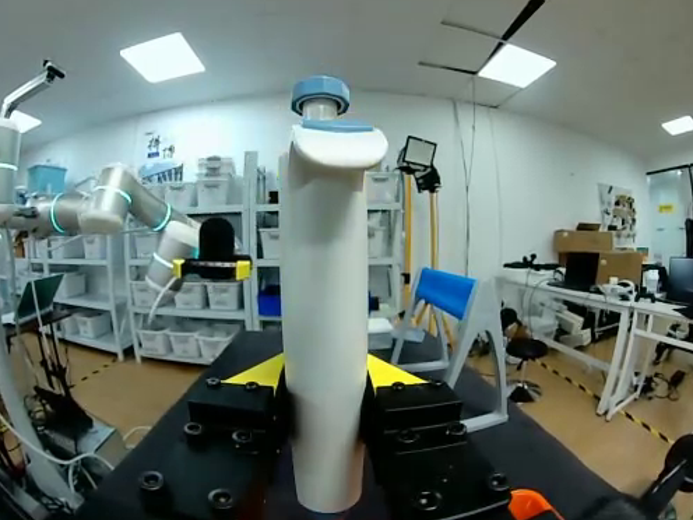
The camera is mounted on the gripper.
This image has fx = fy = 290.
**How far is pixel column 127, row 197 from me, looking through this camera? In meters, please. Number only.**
0.63

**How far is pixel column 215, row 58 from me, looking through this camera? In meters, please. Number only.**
1.85

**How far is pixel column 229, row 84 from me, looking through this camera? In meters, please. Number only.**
2.32

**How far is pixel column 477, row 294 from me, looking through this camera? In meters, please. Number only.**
0.40

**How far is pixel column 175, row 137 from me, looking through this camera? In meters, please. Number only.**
2.55

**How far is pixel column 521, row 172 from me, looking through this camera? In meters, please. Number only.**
2.86

